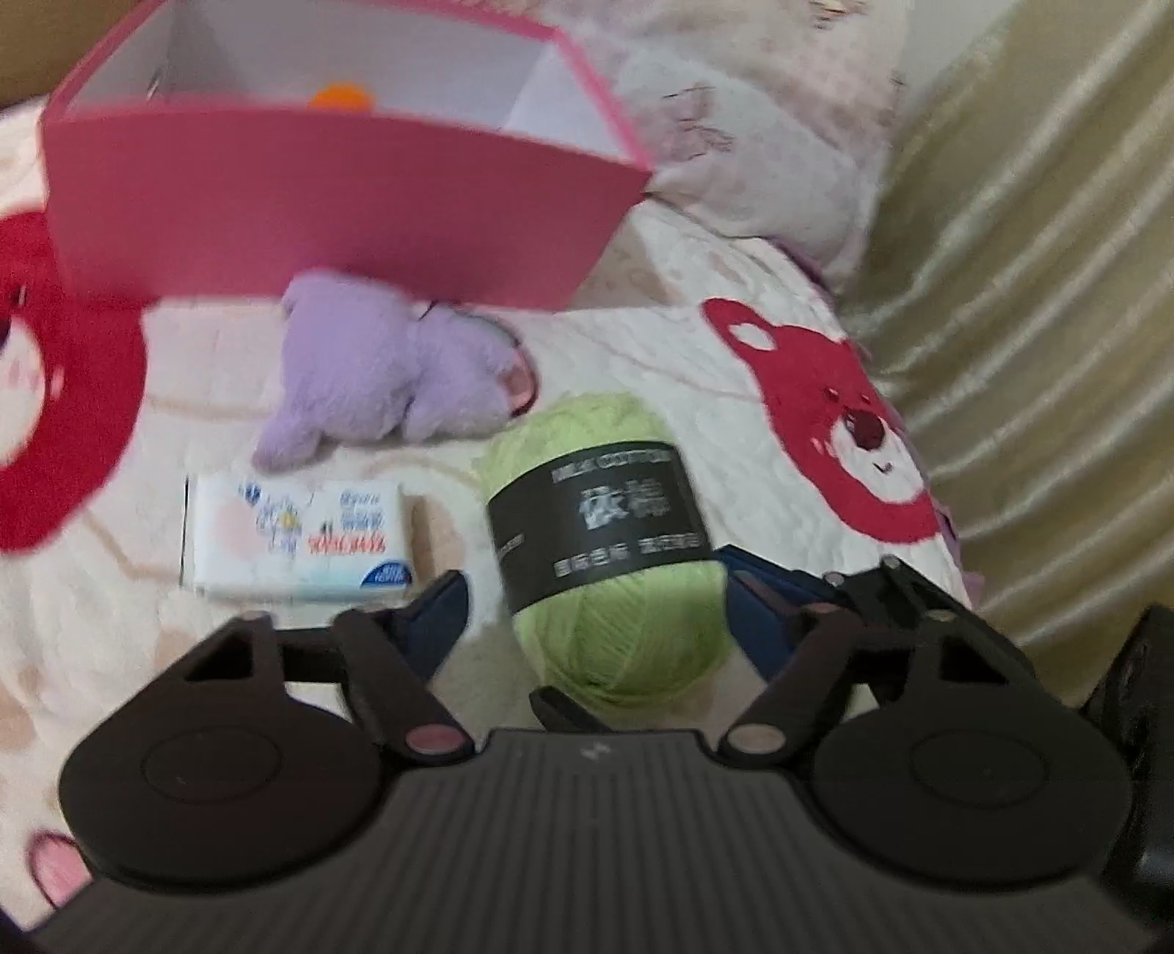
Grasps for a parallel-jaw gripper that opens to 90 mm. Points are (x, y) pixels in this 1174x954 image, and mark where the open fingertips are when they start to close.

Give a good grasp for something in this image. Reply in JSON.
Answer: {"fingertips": [[297, 471], [301, 634]]}

